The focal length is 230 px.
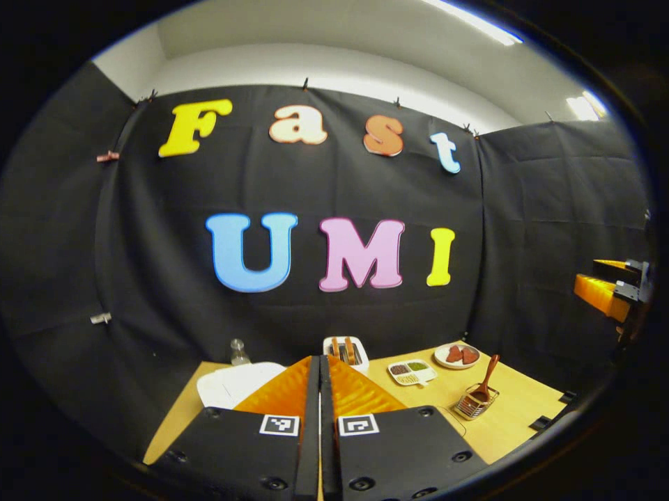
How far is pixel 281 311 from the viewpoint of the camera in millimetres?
780

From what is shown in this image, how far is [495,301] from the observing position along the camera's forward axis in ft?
2.96

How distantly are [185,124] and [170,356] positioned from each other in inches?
44.06

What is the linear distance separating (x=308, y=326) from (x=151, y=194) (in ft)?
2.80

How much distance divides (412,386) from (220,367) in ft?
2.32

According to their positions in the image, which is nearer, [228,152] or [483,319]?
[228,152]

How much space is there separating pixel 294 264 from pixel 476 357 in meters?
0.86

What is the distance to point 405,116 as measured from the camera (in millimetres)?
877

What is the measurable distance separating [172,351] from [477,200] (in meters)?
1.67

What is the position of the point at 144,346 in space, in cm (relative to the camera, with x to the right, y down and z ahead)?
(-78.8, 45.8, 59.3)

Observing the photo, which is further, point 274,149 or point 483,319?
point 483,319

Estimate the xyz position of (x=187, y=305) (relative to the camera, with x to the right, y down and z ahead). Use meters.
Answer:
(-0.540, 0.230, 0.672)

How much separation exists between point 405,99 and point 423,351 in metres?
1.43

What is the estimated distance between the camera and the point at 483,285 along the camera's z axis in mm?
963

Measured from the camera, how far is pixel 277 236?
0.76m

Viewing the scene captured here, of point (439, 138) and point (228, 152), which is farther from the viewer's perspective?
point (439, 138)

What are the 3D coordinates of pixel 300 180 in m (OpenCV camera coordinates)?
(-0.123, -0.293, 0.774)

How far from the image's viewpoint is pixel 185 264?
0.67 metres

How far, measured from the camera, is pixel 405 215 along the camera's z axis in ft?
2.83

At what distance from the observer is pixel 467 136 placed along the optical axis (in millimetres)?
982

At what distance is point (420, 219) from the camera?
87.9 centimetres
